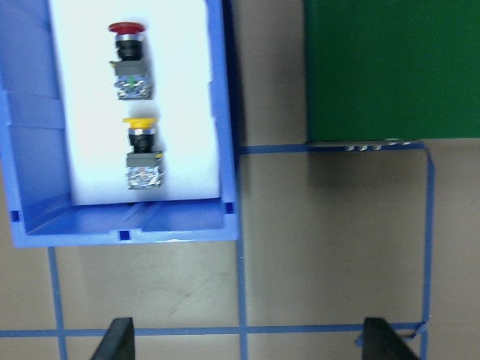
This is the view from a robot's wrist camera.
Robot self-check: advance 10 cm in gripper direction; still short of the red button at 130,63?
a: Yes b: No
a
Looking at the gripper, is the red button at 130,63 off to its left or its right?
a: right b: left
b
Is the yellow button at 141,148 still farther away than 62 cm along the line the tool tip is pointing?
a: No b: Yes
a
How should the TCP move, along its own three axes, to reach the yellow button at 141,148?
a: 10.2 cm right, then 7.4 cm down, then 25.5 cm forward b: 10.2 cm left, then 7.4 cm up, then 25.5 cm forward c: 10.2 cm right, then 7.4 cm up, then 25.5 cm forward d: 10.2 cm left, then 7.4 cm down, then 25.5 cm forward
b
